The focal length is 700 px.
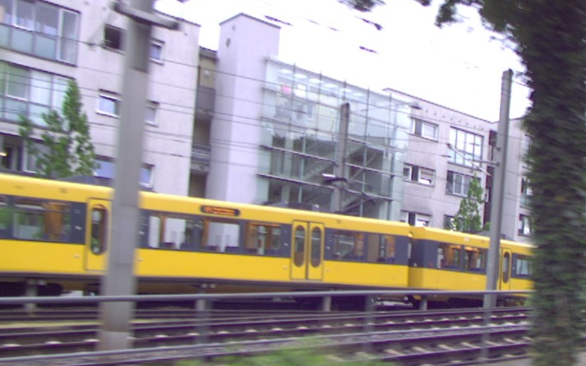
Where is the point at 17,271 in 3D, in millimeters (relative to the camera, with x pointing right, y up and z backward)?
(-7015, -2218, -18464)

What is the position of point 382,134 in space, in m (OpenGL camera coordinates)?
(5.24, 2.61, -40.50)

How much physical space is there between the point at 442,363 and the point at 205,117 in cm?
2884

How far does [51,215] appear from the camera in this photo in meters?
22.5

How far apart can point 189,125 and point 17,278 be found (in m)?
15.7

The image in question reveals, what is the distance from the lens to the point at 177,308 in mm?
20894

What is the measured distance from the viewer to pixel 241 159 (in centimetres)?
3397

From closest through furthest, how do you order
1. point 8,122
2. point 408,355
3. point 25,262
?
1. point 408,355
2. point 25,262
3. point 8,122

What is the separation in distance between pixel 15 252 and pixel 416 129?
27.6 meters

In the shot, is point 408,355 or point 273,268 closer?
point 408,355

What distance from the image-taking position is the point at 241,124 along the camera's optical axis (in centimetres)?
3412

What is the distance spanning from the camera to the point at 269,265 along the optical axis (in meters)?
24.1

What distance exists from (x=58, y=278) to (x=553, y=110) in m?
16.0

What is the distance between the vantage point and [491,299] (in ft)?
29.3

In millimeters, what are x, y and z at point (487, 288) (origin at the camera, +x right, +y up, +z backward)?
(2561, -1330, -8912)

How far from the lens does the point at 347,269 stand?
85.7 feet

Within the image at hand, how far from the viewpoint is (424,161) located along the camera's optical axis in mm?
42045

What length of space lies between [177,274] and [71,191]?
3.78 metres

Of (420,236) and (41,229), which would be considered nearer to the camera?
(41,229)

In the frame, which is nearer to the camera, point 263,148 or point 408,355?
point 408,355

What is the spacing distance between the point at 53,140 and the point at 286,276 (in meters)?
11.8

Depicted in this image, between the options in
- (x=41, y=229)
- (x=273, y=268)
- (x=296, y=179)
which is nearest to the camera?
(x=41, y=229)

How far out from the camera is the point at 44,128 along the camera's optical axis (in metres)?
29.6
